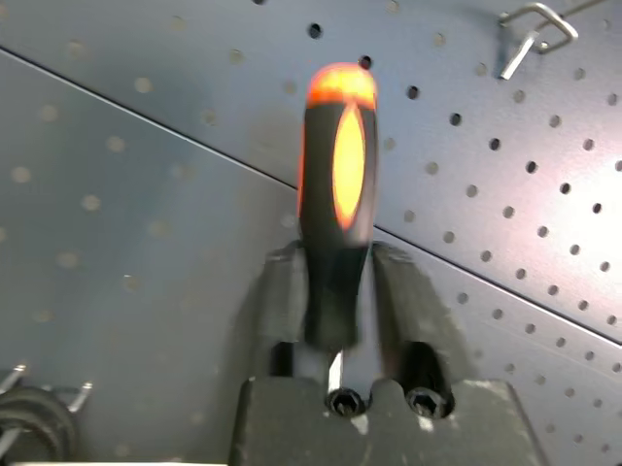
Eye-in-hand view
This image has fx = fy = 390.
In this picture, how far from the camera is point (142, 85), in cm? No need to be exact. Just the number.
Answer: 14
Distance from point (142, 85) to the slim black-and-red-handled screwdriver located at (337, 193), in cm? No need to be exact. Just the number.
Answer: 9
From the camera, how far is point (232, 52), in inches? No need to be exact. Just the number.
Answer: 6
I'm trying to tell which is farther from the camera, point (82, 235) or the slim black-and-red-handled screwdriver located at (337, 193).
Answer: point (82, 235)
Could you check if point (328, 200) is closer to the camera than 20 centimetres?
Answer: Yes
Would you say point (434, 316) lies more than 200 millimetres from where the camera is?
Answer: No
